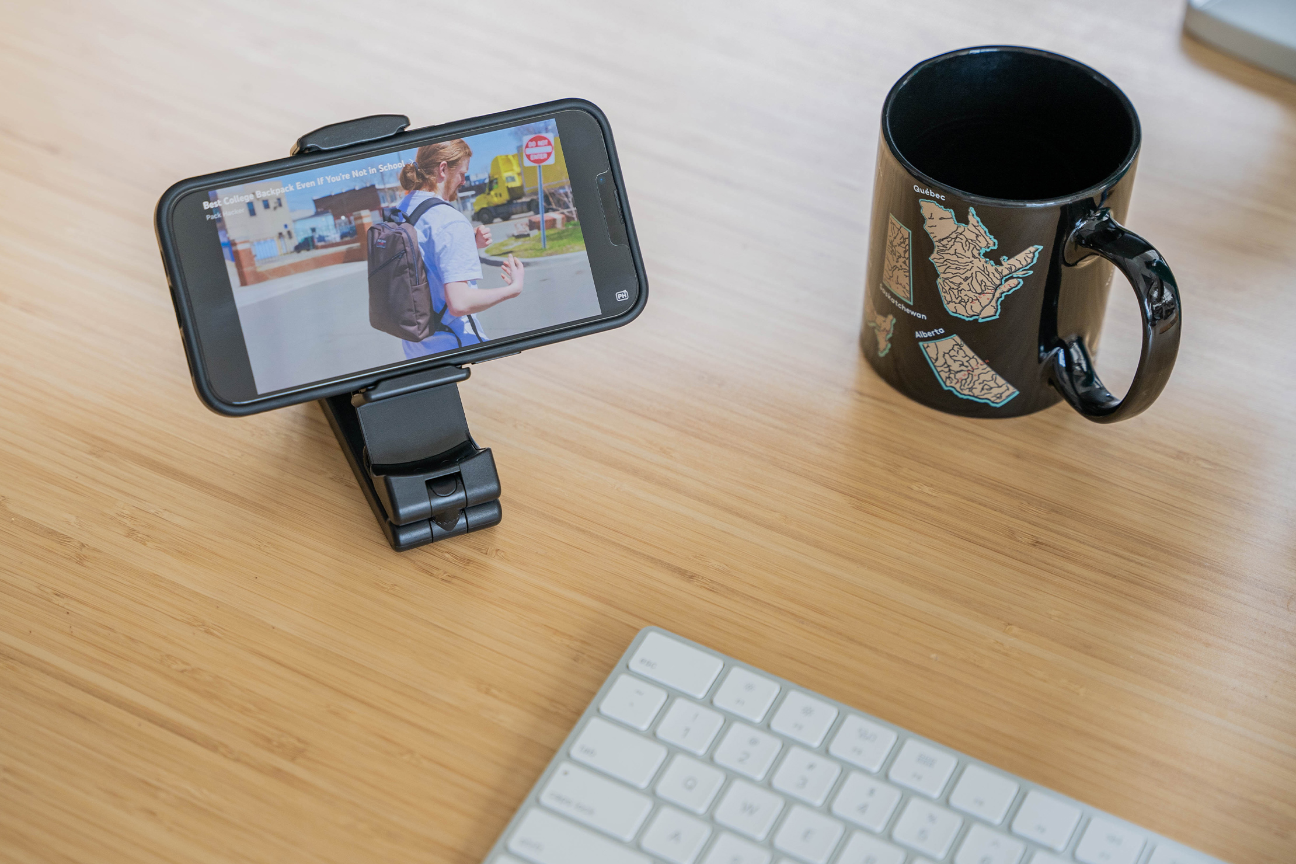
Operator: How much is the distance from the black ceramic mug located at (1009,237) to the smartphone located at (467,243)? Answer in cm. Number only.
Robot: 16.6
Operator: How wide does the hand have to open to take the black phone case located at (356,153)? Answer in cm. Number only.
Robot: 7.0
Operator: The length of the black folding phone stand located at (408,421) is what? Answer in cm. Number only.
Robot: 13.2
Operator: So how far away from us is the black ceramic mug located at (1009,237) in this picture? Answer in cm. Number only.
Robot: 51.0
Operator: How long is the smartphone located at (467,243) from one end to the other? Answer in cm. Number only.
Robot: 14.2
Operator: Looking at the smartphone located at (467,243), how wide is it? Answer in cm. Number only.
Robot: 7.1
